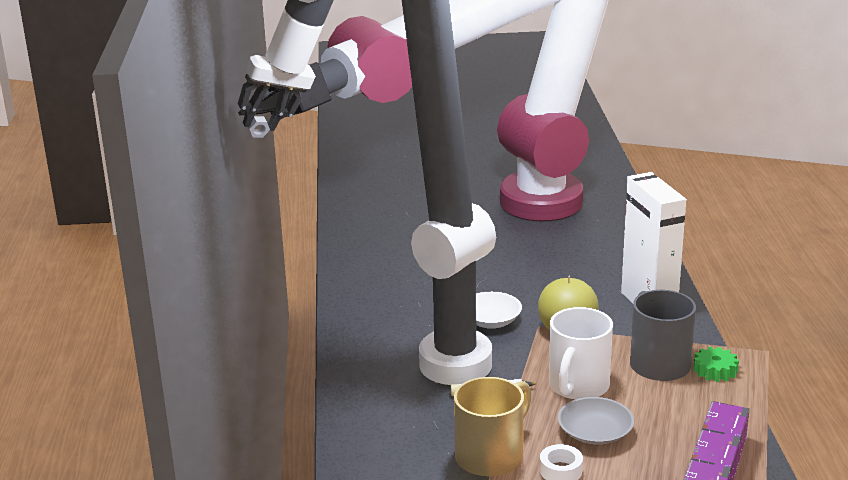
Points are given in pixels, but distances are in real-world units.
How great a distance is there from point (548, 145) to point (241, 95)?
0.511 meters

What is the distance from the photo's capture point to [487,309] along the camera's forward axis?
177.2cm

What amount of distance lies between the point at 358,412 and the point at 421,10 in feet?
1.629

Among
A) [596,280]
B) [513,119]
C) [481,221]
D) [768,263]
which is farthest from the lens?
[768,263]

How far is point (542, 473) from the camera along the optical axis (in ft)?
4.745

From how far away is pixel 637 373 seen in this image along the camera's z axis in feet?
5.345

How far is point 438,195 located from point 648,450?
15.25 inches

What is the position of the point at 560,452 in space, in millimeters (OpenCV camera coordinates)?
(157, 244, 1465)

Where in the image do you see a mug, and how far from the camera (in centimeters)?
[580, 357], 155.3 centimeters

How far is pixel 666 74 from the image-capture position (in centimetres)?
391.4

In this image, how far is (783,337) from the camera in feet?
9.883

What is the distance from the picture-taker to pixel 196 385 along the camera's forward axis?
1.370 metres

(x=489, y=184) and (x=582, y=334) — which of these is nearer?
(x=582, y=334)

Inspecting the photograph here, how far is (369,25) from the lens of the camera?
1.898 metres

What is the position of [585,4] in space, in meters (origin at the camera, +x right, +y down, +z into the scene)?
(0.243, -0.354, 1.912)

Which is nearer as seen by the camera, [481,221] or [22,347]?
[481,221]

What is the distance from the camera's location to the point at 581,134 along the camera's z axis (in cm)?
198.4

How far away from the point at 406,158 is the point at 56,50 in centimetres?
152.9
